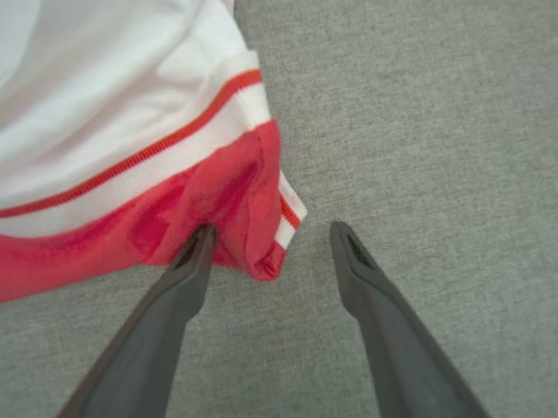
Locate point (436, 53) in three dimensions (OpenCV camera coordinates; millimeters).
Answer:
(66, -66, 122)

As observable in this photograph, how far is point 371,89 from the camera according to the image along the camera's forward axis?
0.384 feet

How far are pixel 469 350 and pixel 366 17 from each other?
5.44 inches

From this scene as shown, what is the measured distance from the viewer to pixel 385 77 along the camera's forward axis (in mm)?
118

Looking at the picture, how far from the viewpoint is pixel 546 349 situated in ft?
0.36

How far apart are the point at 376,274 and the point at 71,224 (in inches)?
3.86

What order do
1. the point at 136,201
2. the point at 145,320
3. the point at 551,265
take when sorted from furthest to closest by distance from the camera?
the point at 551,265
the point at 136,201
the point at 145,320

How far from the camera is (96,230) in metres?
0.09

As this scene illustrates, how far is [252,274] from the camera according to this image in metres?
0.10

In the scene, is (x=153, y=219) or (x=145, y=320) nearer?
(x=145, y=320)

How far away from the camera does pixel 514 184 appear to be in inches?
4.58

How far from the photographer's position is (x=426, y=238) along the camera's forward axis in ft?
0.36

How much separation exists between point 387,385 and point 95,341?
0.313 ft

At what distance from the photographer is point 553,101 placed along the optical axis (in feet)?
0.41

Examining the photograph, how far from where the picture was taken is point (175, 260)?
8.4 cm

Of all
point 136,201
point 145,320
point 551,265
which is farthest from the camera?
point 551,265

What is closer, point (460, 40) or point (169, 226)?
point (169, 226)

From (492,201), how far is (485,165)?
0.01 m

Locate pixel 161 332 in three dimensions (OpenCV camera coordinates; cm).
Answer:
(-2.8, 2.9, 6.5)

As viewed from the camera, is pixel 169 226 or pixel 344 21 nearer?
pixel 169 226

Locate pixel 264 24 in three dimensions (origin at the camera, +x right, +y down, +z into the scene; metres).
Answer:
(-0.006, -0.077, 0.117)

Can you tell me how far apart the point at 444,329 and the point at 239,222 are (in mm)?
85

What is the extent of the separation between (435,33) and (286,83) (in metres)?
0.07
